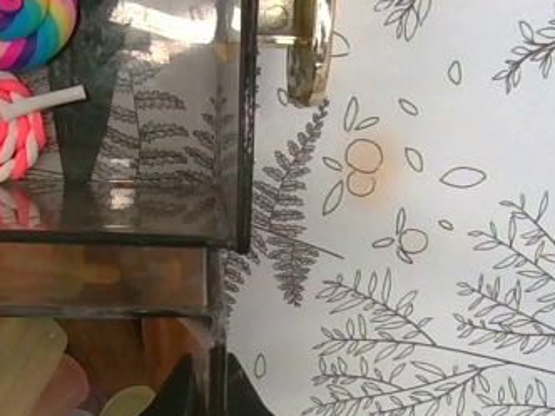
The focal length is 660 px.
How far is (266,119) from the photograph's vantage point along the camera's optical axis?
155mm

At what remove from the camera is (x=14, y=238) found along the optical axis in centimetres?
11.2

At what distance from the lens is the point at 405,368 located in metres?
0.168

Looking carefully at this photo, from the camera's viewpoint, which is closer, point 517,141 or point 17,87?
point 17,87

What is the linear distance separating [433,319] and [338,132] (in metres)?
0.053

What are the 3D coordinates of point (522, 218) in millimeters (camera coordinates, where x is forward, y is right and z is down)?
(166, 59, 3)

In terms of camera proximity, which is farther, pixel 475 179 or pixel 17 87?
pixel 475 179

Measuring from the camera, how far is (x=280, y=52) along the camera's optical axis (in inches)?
6.07

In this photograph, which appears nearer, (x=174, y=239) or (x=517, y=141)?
(x=174, y=239)

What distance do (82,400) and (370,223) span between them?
0.080 metres

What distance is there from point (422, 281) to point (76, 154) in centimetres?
8.9

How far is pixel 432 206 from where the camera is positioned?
163 mm

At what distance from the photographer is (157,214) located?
5.09 inches

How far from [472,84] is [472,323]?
0.058 meters

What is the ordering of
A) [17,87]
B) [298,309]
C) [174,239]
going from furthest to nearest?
[298,309]
[17,87]
[174,239]

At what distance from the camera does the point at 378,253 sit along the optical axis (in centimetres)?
16.3

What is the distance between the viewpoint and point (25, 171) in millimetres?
149

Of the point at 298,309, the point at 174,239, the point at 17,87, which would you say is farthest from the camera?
the point at 298,309

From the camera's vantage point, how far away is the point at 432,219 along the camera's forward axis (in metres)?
0.163

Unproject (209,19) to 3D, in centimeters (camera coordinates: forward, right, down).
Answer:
(15.0, -1.5, -4.2)

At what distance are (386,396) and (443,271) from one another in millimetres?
35

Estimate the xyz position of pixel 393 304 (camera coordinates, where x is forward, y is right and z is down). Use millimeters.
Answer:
(165, 29, 24)

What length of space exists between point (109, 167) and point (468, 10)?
8.9 cm
